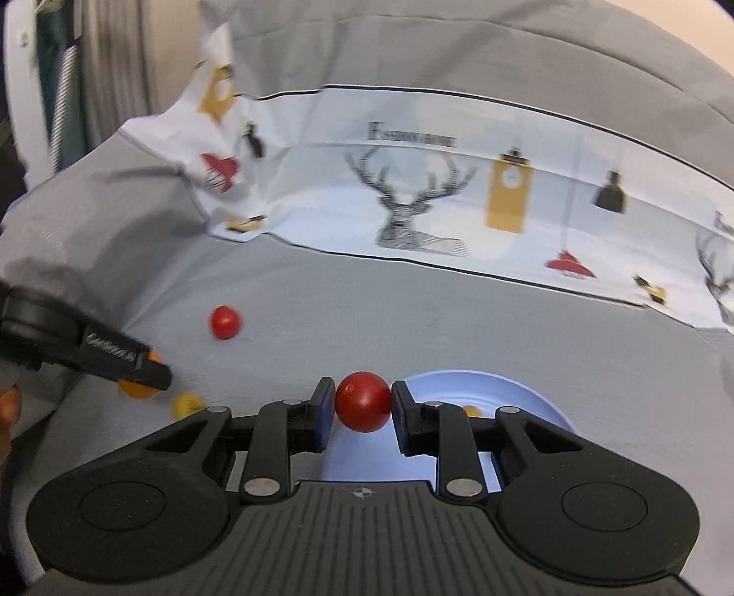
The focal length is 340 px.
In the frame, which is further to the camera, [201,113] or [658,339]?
[201,113]

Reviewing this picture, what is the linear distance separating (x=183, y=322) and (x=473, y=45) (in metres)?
0.527

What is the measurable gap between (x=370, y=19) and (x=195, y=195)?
36.8cm

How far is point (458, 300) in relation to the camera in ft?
1.221

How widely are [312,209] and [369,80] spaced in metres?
0.221

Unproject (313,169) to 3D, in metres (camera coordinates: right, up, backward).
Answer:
(-0.082, 0.221, -0.519)

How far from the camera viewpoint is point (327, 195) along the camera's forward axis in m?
0.531

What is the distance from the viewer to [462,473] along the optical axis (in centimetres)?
6.3

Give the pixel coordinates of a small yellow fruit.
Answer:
[186,405]

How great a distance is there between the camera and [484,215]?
488mm

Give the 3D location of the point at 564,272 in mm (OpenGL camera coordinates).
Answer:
(275, 48, -415)

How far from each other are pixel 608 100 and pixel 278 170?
544 millimetres

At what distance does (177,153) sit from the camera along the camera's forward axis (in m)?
0.364

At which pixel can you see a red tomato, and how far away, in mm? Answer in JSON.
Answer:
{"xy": [364, 401], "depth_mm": 129}

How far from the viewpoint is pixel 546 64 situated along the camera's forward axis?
0.351m

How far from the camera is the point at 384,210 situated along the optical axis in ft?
1.679

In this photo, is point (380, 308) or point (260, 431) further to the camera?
point (380, 308)

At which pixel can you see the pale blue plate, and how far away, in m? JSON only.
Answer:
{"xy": [505, 390], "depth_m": 0.264}

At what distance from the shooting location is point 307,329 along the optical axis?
33.8cm

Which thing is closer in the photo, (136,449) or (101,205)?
(136,449)
